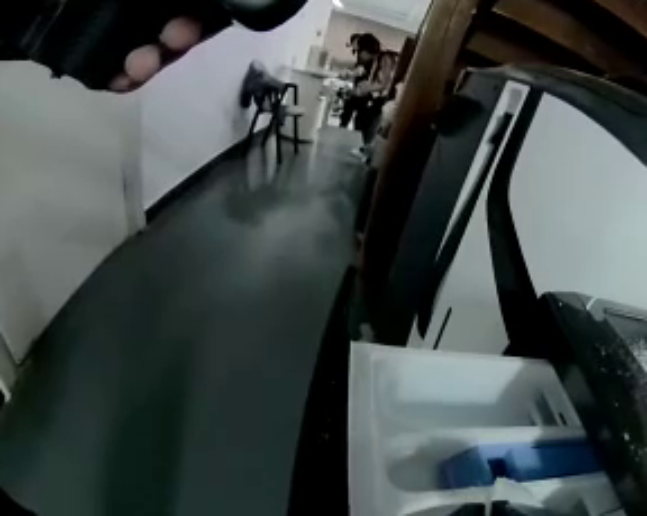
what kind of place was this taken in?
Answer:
indoors, in a hallway-like room
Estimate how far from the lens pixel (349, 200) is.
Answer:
It's 2498 mm away.
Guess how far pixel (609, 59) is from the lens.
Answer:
Somewhere near 1035 mm.
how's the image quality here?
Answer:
a bit blurry and dim, with a bright far end
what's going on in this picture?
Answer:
a tilted view down a room with a dark shiny floor, with an open white compartment holding something blue in the near corner, a chair by the wall and a person in the background.
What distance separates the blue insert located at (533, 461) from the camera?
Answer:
153 mm from the camera.
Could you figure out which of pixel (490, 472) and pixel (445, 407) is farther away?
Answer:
Pixel (445, 407) is deeper.
